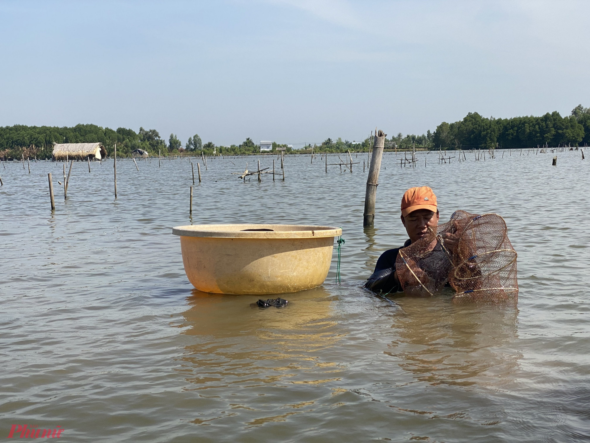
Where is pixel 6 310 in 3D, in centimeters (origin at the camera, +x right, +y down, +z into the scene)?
(-289, 89, 530)

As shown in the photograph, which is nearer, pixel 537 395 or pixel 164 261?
pixel 537 395

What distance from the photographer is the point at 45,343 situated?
4.27 m

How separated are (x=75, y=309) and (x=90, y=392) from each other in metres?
2.31

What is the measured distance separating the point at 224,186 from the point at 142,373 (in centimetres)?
2839

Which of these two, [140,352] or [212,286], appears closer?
[140,352]

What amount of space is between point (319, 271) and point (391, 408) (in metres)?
2.80

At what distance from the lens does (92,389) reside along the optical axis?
331 centimetres

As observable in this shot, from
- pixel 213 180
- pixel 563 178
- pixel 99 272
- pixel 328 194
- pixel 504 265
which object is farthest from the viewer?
pixel 213 180

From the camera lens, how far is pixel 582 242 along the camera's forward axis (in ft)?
27.5

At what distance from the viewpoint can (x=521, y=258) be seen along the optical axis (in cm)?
745

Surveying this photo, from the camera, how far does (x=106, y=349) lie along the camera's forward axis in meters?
4.09

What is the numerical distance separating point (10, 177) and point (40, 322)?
4461 cm

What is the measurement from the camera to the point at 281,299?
525 cm

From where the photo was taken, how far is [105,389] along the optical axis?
3.29 meters

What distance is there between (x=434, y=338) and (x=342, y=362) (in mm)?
925

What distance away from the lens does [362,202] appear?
57.6 ft

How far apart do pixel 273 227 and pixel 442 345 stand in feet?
10.3

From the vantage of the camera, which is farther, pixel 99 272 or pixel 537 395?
pixel 99 272

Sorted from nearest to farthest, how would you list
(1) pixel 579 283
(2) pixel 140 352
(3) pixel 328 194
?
(2) pixel 140 352, (1) pixel 579 283, (3) pixel 328 194

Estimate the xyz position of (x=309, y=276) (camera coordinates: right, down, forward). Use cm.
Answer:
(15, 58, 561)

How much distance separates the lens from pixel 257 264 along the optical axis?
5.30 metres

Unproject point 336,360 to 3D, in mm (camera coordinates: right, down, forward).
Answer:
(290, 975, 3707)
